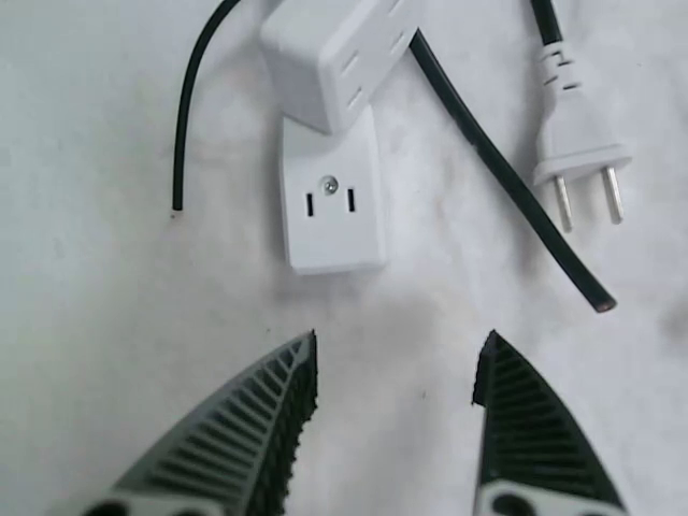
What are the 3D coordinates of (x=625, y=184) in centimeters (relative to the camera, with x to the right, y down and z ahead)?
(7.7, -2.1, 13.5)

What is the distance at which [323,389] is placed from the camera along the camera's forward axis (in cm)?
15.5

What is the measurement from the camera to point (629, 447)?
13.2 cm

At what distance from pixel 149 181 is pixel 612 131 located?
14.9cm

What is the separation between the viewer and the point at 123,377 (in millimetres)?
176

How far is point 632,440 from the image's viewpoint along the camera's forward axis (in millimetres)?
132

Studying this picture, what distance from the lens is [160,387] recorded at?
0.17m

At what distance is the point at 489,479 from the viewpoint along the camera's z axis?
0.08 metres

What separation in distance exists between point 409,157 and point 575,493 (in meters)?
0.10

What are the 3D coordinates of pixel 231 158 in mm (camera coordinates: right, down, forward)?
(-40, -35, 168)

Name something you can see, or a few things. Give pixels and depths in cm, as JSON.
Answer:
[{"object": "white plastic outlet block", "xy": [331, 215], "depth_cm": 13.6}]

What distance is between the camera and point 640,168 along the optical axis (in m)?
0.13

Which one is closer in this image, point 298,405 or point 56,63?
point 298,405

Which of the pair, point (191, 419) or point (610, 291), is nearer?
point (191, 419)

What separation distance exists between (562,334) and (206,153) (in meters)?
0.13

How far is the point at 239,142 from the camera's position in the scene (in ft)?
0.55

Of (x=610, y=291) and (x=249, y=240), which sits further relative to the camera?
(x=249, y=240)

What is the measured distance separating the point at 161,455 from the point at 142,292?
101 mm
